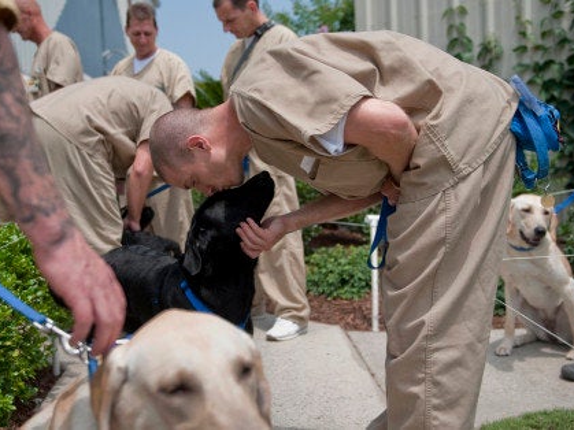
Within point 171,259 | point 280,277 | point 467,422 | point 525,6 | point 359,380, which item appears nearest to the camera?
point 467,422

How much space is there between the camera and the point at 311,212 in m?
3.06

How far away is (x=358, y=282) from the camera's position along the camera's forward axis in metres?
6.81

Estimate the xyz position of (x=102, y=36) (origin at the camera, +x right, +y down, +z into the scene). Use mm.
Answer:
(-2688, -2603, 10951)

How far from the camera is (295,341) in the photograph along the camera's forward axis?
523cm

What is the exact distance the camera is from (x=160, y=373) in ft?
5.73

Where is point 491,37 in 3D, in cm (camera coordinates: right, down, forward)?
(207, -181, 794)

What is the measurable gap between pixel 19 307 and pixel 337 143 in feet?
3.98

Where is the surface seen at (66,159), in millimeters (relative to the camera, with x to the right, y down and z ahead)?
(-1264, -318, 4302)

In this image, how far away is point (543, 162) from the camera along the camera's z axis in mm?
2868

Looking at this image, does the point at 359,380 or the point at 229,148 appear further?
the point at 359,380

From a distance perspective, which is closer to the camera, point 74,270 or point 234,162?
point 74,270

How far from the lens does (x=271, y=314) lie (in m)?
5.91

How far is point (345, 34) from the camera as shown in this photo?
2.70 meters

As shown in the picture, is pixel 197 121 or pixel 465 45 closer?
pixel 197 121

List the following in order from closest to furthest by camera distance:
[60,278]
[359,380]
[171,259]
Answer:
[60,278], [171,259], [359,380]

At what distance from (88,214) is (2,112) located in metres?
3.18

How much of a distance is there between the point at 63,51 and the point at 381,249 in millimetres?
3785

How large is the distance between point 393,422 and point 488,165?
98 centimetres

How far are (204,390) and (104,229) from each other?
113 inches

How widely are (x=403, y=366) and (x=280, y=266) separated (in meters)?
2.73

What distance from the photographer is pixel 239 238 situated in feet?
10.6

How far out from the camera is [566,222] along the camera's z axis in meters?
7.27
